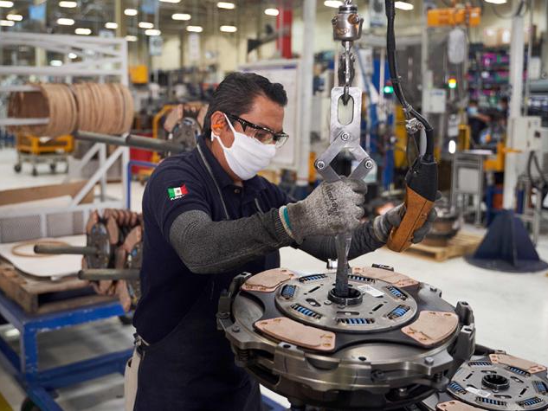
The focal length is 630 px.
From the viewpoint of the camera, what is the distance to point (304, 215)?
150 cm

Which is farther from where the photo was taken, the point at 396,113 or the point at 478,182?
the point at 396,113

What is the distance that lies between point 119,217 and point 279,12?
769 cm

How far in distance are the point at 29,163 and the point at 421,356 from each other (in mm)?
15038

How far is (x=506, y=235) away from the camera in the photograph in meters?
6.65

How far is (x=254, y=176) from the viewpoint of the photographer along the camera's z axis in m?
2.12

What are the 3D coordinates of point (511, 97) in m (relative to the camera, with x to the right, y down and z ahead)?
(2.86, -1.31, 7.52)

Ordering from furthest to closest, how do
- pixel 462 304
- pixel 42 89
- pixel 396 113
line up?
pixel 396 113, pixel 42 89, pixel 462 304

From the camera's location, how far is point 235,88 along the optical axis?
1.91 metres

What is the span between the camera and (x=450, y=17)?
846cm

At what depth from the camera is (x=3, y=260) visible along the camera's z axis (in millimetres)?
4469

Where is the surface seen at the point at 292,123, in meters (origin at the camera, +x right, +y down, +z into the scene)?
(0.22, -1.00, 7.67)

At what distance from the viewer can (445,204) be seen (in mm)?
7837

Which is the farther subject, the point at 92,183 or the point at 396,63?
the point at 92,183

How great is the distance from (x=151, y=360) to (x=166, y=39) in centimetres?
2577

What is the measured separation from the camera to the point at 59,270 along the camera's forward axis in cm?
414

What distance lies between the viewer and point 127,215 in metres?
3.36

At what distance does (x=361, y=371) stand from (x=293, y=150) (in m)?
6.61

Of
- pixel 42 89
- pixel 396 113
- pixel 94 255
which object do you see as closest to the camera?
pixel 94 255

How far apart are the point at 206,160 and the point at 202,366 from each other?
0.64m

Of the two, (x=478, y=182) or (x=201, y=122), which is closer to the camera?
(x=201, y=122)

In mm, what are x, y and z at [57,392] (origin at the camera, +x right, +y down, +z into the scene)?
(-1329, 1149, 3898)

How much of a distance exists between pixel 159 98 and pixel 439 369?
50.6 feet
